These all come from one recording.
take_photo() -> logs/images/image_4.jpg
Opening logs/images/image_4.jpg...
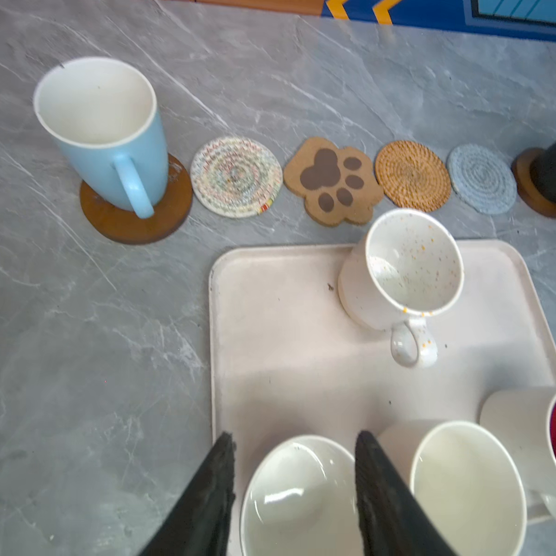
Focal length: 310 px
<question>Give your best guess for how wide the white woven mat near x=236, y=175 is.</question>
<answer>4.1 in</answer>
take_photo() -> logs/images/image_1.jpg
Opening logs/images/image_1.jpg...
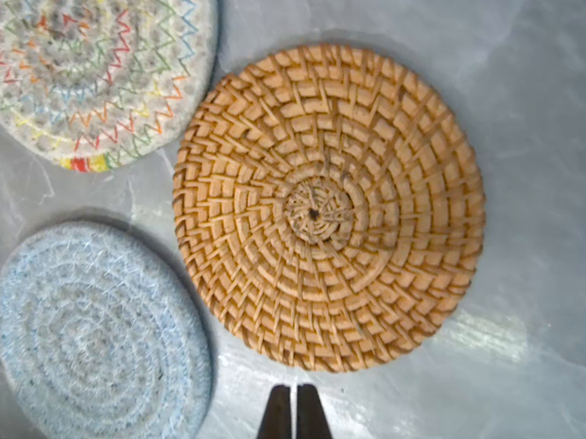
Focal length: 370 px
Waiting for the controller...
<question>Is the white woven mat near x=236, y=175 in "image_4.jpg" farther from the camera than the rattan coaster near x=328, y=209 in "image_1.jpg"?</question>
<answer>yes</answer>
